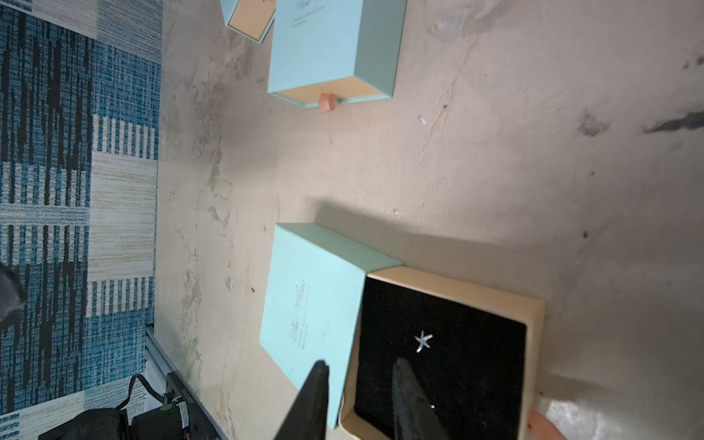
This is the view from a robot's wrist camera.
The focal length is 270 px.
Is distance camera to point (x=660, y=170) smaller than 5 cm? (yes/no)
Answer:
no
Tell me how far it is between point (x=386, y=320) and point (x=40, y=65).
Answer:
~78.0 cm
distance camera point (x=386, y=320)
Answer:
~14.6 cm
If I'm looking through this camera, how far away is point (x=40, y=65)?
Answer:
~52.5 cm
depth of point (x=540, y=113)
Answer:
~12.0 cm
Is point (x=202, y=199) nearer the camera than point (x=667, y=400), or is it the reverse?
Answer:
point (x=667, y=400)
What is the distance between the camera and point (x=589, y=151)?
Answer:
~10.8 cm
